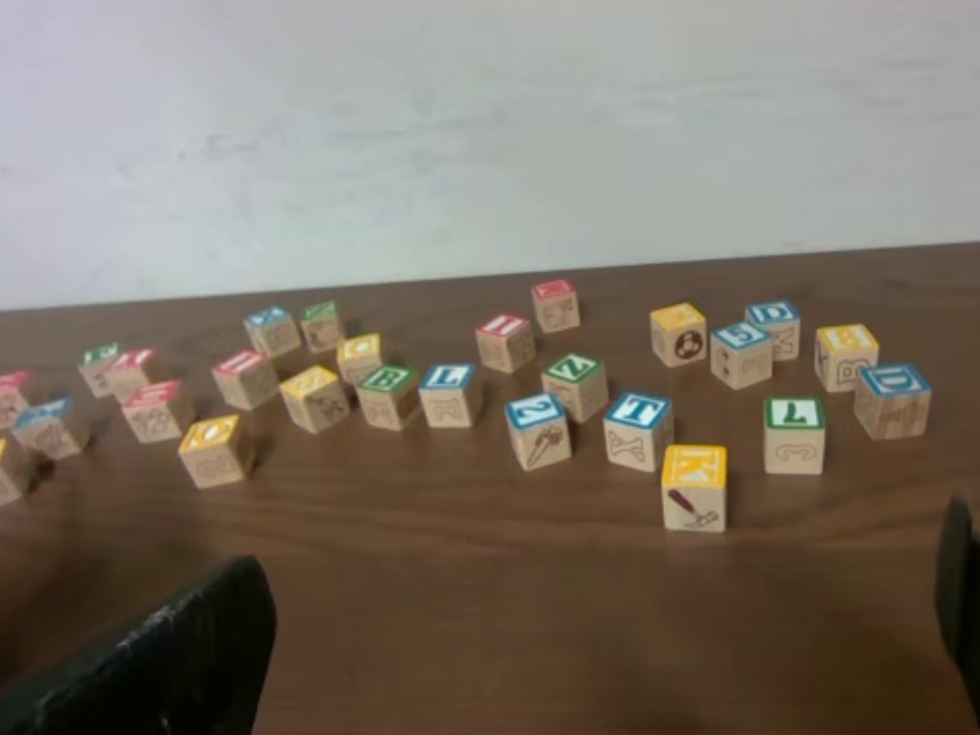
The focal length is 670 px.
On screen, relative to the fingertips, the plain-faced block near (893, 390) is higher.
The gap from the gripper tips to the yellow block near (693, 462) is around 23 cm.
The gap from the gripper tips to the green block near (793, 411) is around 28 cm.
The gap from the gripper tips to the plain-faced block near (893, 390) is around 31 cm.
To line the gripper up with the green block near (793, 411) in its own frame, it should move 11 cm right and 10 cm down.
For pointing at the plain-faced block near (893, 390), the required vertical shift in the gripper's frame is down.
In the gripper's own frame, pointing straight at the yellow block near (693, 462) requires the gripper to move down.
